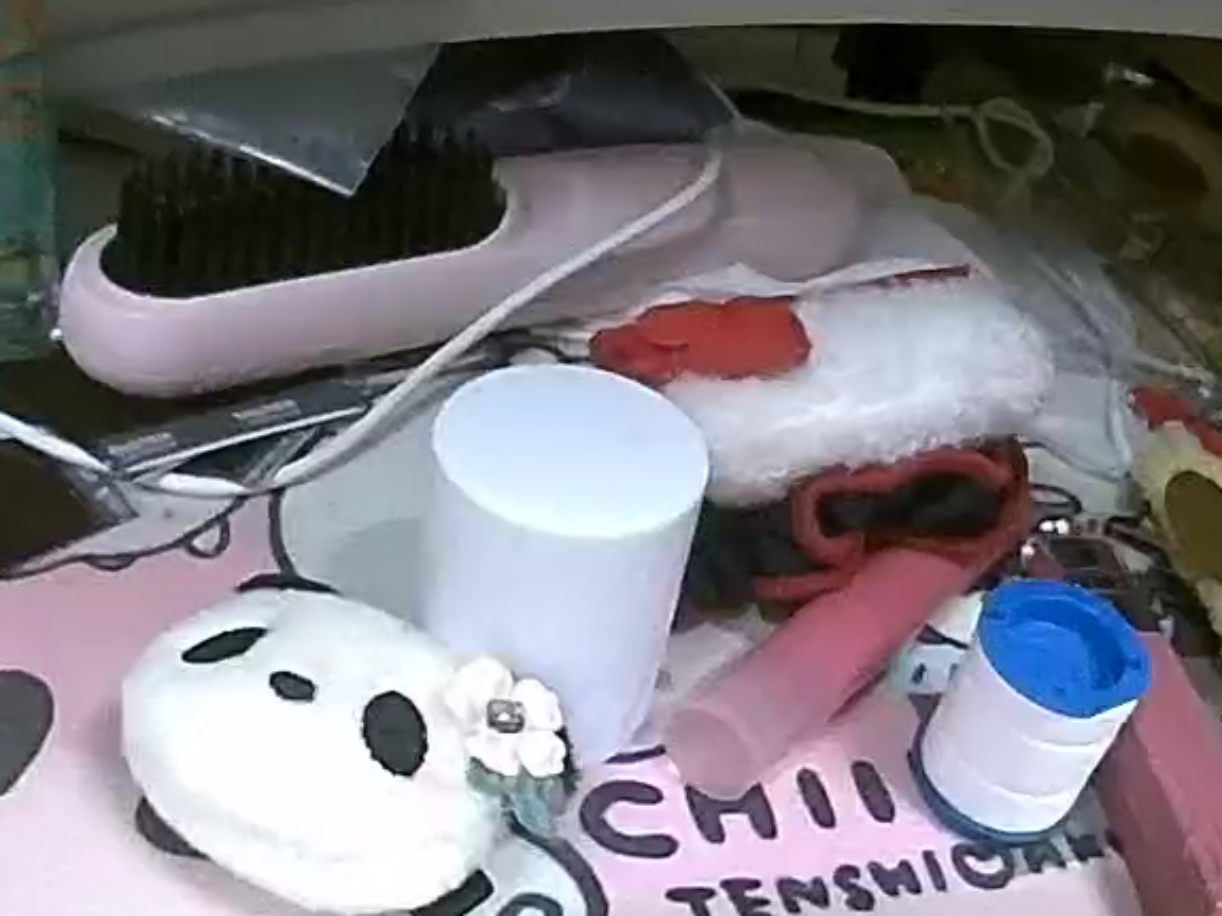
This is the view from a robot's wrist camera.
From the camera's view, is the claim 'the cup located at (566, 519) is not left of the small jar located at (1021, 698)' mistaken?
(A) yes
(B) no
(A) yes
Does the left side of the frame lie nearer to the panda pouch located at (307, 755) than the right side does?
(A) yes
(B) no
(A) yes
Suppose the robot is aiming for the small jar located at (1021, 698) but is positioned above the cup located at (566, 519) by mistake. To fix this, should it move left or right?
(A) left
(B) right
(B) right
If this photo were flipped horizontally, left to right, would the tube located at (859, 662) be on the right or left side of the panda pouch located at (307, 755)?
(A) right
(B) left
(B) left
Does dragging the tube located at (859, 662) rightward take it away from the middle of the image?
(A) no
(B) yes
(B) yes
